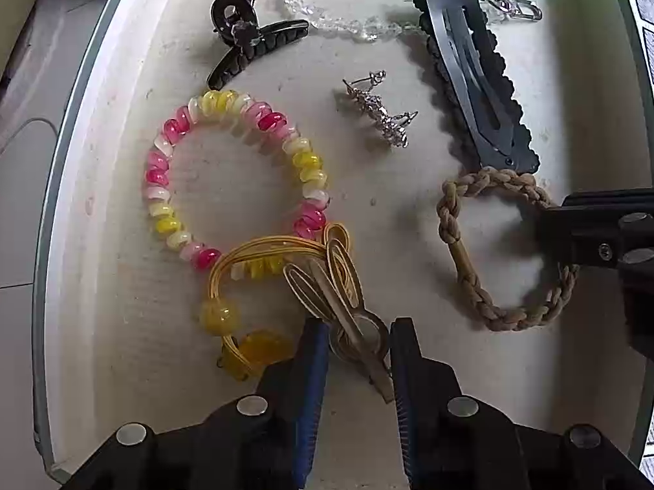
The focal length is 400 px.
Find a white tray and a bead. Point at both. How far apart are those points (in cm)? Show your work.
White tray: at (123, 350), depth ≈ 13.2 cm
Bead: at (217, 318), depth ≈ 12.5 cm
Gap across the image ≈ 4.9 cm
Depth gap = 13.2 - 12.5 = 0.7 cm
Straight-line distance = √(gap across the image² + depth gap²) = √(4.9² + 0.7²) = 4.9 cm
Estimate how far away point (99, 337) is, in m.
0.133
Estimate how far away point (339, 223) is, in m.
0.135
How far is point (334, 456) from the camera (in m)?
0.127
